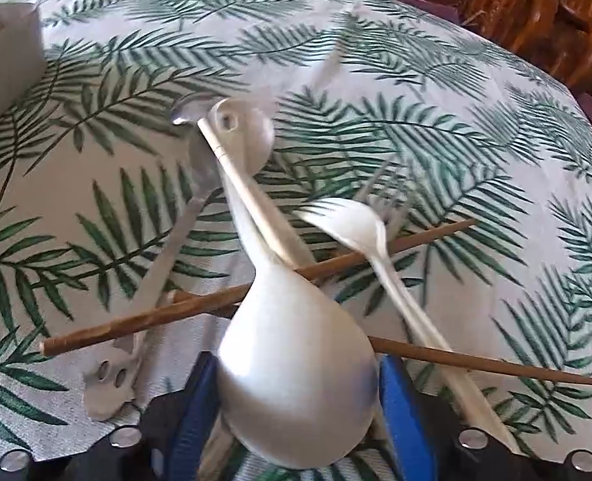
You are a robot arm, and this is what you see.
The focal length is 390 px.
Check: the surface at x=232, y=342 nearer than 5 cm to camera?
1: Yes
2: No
2
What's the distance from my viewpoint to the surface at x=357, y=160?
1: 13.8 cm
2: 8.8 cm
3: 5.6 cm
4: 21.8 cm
4
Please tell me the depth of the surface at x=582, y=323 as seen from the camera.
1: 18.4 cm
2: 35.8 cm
1
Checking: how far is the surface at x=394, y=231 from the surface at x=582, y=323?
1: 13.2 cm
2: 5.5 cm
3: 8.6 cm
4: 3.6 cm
1
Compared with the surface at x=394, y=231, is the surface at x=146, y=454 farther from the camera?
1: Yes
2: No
2
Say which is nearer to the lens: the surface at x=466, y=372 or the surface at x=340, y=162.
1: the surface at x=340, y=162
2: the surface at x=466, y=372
2
